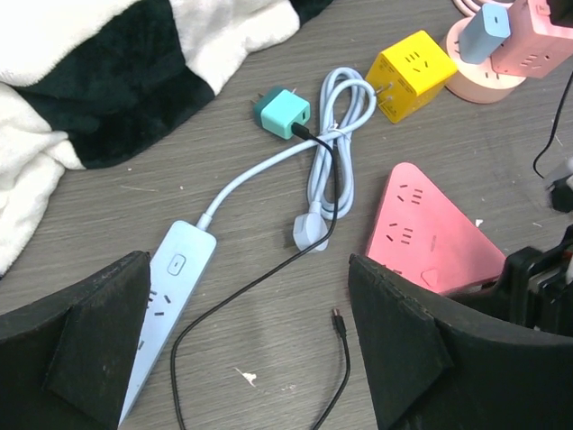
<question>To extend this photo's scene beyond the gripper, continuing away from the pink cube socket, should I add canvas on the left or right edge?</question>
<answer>left</answer>
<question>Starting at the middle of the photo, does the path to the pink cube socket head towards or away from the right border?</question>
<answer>towards</answer>
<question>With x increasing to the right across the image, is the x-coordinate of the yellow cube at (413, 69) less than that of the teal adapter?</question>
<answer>no</answer>
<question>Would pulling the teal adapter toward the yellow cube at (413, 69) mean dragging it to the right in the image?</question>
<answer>yes</answer>
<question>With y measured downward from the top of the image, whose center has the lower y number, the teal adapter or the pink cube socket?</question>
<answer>the pink cube socket</answer>
